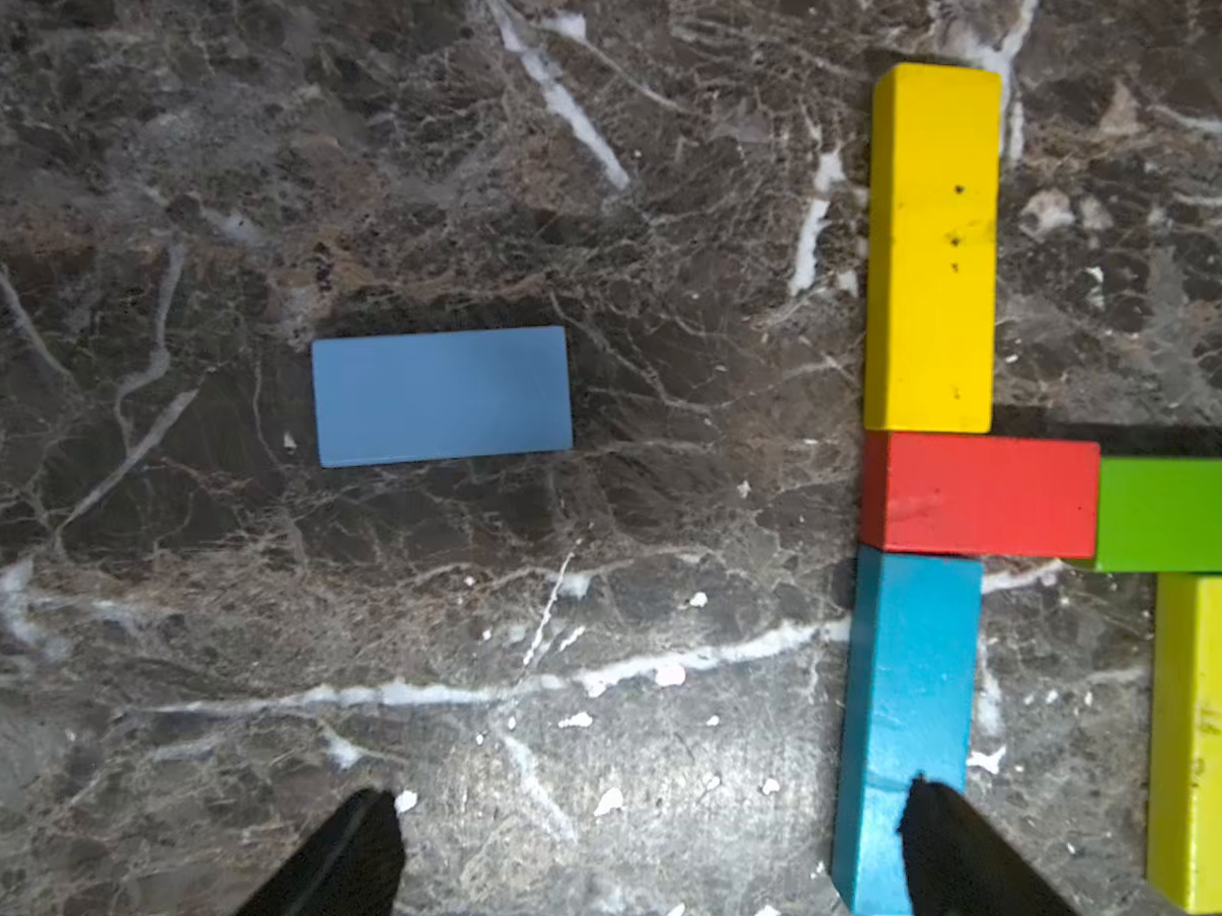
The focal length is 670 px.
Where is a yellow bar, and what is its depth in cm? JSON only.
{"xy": [937, 107], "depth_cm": 17.3}
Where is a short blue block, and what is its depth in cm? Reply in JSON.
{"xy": [450, 395], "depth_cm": 16.2}
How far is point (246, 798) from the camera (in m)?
0.171
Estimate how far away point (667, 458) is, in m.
0.182
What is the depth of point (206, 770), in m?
0.169
